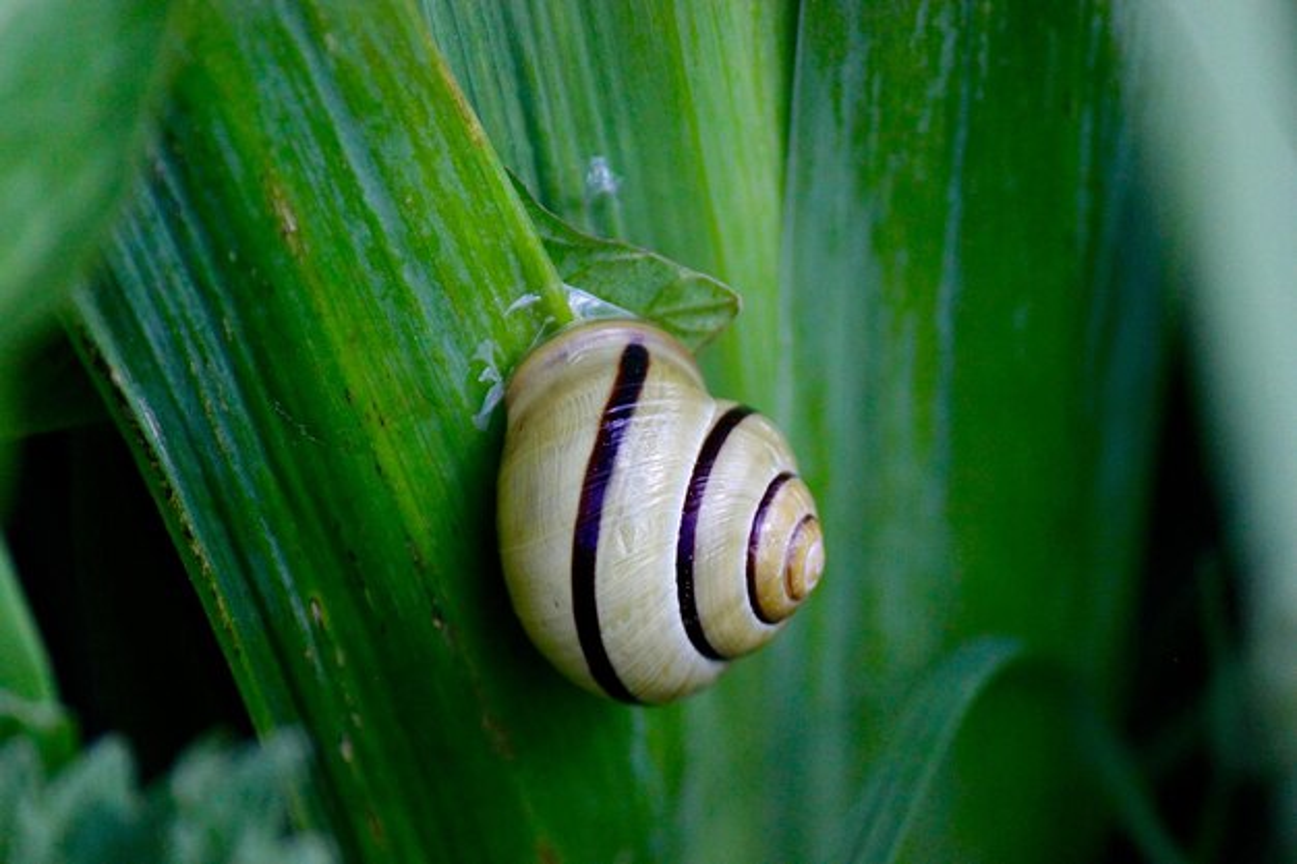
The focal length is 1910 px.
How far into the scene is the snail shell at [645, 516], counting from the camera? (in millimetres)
It's 107 millimetres away.
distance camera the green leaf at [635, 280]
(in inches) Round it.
Depth: 4 inches.
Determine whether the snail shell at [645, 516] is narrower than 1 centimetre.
No.
